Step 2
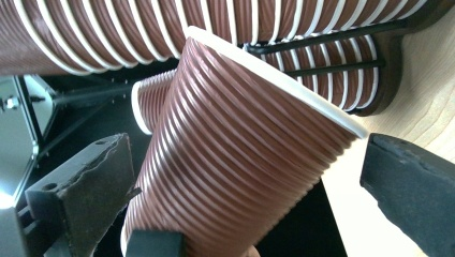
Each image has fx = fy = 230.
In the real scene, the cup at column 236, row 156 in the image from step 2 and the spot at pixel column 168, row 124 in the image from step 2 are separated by 1.3 in, point to point.
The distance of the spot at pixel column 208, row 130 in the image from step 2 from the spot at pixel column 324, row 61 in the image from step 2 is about 6.7 in.
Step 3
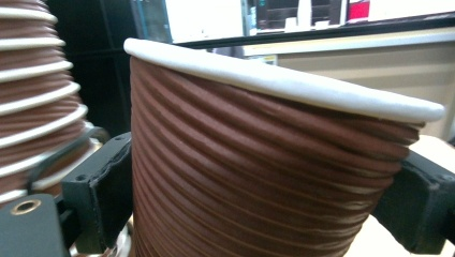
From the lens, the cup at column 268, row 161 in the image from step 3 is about 2.0 in away.
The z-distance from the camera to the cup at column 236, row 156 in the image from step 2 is 3.3 in.
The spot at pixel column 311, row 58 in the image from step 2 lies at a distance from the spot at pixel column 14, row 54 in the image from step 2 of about 9.0 in.
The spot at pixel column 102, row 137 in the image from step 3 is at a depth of 6.7 in.
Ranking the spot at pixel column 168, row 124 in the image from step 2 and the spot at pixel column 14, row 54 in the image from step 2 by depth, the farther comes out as the spot at pixel column 14, row 54 in the image from step 2.
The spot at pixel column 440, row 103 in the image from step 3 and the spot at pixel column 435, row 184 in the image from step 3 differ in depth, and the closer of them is the spot at pixel column 435, row 184 in the image from step 3.
